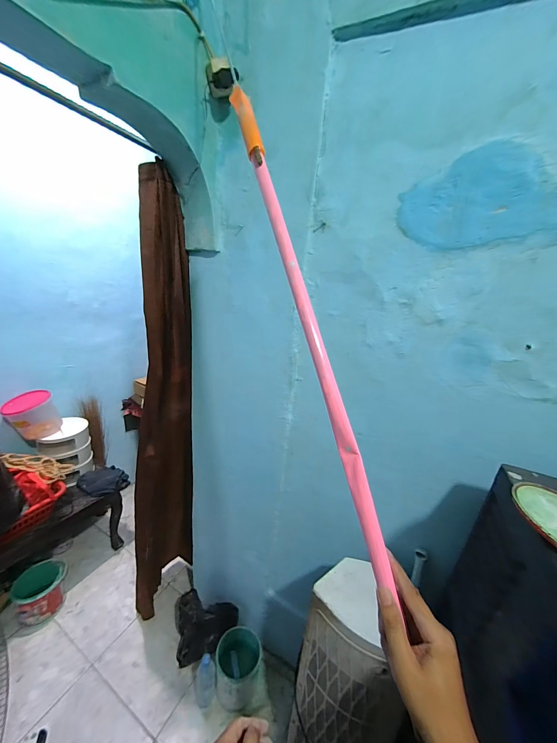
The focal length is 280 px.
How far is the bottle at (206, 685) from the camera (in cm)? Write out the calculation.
Endpoints: (205, 653), (205, 708)
True size ≈ 20.8 cm
Size in pixels = 708 - 653 = 55 px
Depth = focal length · true size / size in pixels = 280 · 20.8 / 55 = 105.9 cm
